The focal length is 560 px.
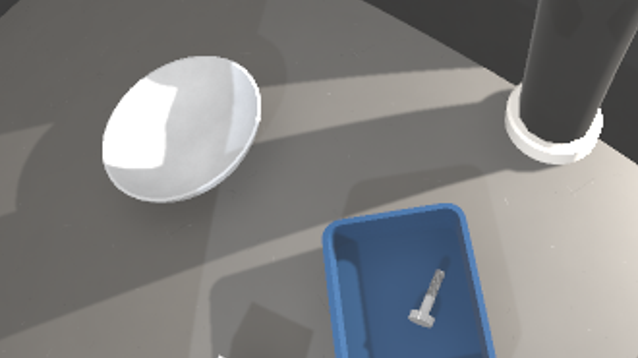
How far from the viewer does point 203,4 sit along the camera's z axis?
650 mm

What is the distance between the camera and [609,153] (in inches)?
18.06

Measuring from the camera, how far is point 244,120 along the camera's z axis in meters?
0.531

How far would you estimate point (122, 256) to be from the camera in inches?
19.66

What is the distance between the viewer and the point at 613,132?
81.7cm

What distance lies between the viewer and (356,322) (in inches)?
16.75
